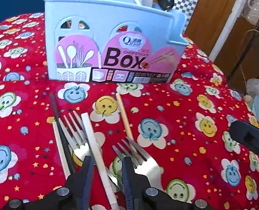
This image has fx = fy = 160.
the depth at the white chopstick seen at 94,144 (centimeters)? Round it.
~14 centimetres
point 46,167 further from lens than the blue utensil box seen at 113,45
no
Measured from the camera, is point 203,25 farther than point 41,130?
yes
